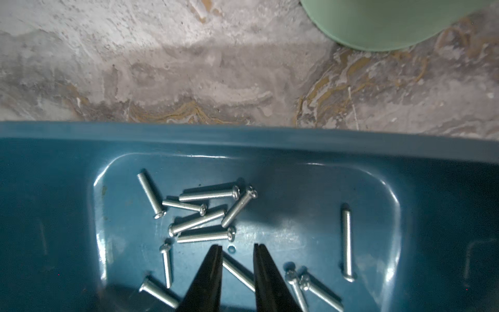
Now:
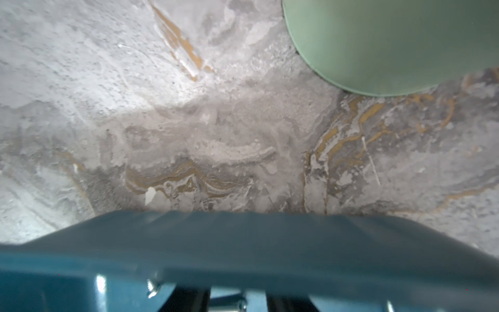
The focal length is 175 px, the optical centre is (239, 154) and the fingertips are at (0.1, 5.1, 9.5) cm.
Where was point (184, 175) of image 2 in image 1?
[186, 113]
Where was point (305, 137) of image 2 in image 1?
[299, 84]
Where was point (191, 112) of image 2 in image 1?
[197, 53]
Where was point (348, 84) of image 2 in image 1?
[342, 37]
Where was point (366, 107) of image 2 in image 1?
[354, 60]
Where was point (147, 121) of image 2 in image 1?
[153, 59]
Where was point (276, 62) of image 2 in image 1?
[280, 11]
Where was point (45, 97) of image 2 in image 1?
[48, 27]
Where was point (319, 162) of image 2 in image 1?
[309, 108]
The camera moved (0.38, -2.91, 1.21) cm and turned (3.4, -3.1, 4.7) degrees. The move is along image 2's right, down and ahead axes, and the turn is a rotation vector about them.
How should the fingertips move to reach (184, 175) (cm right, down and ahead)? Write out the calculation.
Same point in image 1: (186, 113)
Lens distortion: small, but non-square pixels can throw off triangulation
Depth by eye ≈ 11.5 cm
Right of the camera = (x - centre x) · depth / focal length = (184 - 239) · 11.5 / 175 = -3.6 cm
Down from the camera = (y - centre y) · depth / focal length = (175 - 154) · 11.5 / 175 = 1.4 cm
From the fingertips = (right, down, depth) - fingertips = (-3.6, 1.4, 11.5) - (0.1, 5.1, 9.5) = (-3.7, -3.7, 2.0) cm
Between the fingers? no
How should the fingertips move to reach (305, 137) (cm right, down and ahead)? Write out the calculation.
Same point in image 1: (299, 84)
Lens distortion: small, but non-square pixels can throw off triangulation
Depth by eye ≈ 9.9 cm
Right of the camera = (x - centre x) · depth / focal length = (305 - 239) · 9.9 / 175 = 3.7 cm
Down from the camera = (y - centre y) · depth / focal length = (137 - 154) · 9.9 / 175 = -1.0 cm
From the fingertips = (right, down, depth) - fingertips = (3.7, -1.0, 9.9) - (0.1, 5.1, 9.5) = (3.6, -6.1, 0.4) cm
Between the fingers? no
